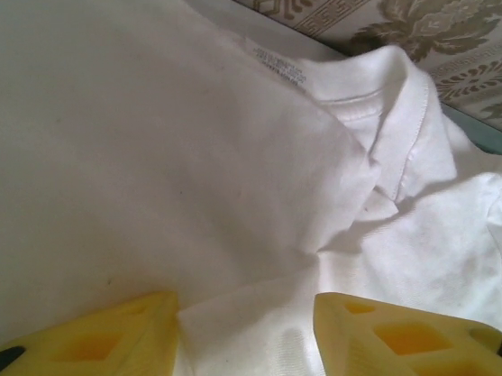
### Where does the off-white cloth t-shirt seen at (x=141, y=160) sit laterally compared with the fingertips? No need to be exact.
3 centimetres left

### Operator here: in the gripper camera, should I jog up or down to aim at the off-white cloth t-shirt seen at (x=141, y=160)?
up

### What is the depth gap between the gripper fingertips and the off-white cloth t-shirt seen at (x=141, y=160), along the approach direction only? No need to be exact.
roughly 2 centimetres

